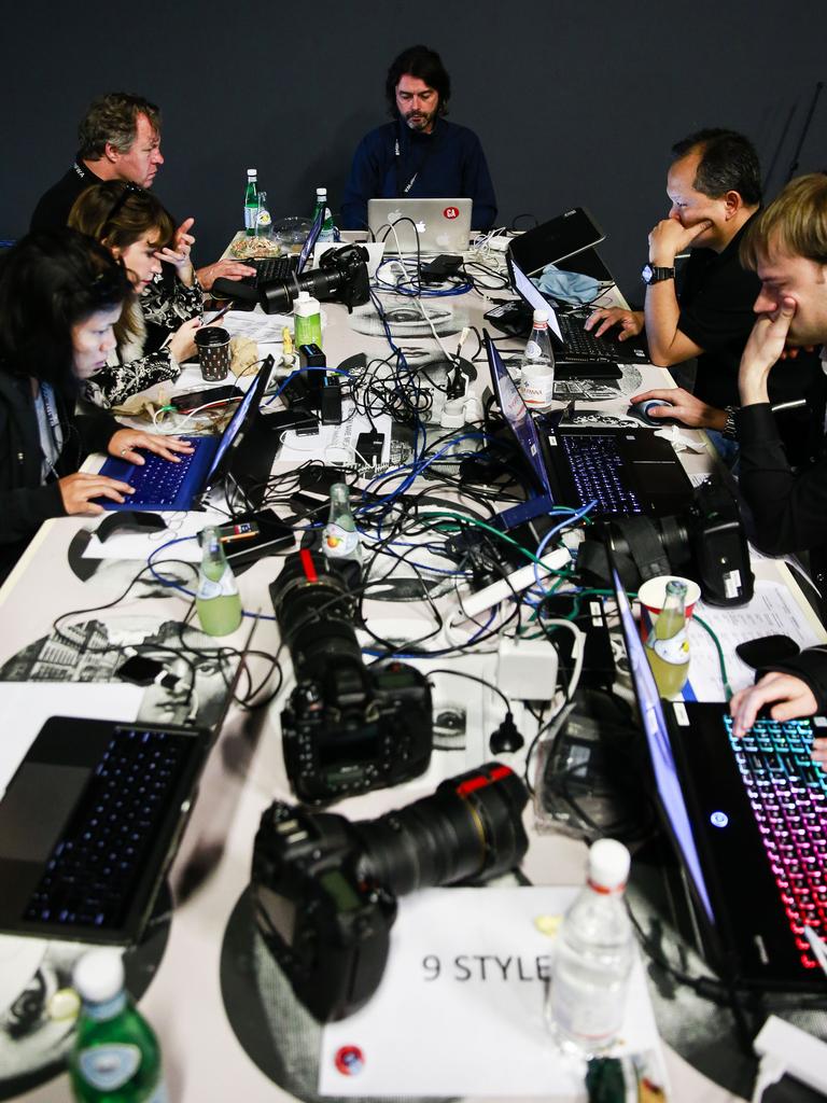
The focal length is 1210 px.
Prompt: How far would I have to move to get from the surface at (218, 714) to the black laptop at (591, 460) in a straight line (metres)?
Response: 0.79 m

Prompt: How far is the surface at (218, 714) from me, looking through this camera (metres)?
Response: 1.44 m

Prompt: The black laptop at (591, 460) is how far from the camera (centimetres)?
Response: 193 cm

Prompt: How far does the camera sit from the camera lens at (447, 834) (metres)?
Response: 1.22 m

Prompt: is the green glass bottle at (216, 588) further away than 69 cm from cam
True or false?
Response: true

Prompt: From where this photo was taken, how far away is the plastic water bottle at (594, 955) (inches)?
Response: 44 in

